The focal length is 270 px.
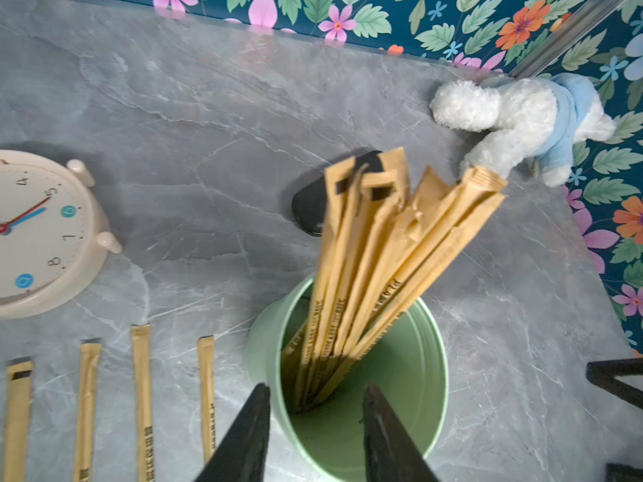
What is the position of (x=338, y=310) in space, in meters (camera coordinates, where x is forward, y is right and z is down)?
(0.161, 0.010, 0.039)

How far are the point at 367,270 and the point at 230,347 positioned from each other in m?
0.188

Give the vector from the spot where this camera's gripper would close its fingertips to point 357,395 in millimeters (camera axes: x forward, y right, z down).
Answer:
(122, 29, 66)

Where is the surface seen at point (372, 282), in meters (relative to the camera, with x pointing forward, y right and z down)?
(0.137, 0.026, 0.020)

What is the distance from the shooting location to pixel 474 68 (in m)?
0.578

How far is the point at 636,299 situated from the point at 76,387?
2.697ft

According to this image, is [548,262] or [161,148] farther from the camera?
[548,262]

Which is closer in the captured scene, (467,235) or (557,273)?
(467,235)

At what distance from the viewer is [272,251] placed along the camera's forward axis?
0.304m

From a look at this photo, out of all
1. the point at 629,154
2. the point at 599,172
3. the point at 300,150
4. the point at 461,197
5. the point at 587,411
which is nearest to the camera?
the point at 461,197

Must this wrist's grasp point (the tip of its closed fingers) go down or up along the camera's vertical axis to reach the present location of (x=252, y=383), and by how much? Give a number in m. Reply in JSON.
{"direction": "down", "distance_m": 0.074}

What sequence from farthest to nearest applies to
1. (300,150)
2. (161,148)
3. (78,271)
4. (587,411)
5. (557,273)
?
(557,273)
(587,411)
(300,150)
(161,148)
(78,271)

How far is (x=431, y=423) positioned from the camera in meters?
0.154

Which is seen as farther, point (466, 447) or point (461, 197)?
point (466, 447)

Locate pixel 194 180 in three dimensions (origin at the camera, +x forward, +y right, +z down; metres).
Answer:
(0.298, -0.140, -0.062)

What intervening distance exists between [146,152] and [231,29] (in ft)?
0.714

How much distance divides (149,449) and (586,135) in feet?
2.388

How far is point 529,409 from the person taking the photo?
35.8 centimetres

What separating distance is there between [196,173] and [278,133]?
0.377 ft

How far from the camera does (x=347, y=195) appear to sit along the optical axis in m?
0.112

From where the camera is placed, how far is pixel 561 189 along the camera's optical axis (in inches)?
21.58

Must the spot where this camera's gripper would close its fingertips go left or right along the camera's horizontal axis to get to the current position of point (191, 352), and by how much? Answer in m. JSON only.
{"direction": "left", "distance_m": 0.121}

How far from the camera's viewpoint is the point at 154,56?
12.92 inches

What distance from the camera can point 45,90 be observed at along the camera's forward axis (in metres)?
0.275

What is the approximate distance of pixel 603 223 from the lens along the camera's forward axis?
534 mm

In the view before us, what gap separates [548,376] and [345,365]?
14.47 inches

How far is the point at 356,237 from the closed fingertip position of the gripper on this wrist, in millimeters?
61
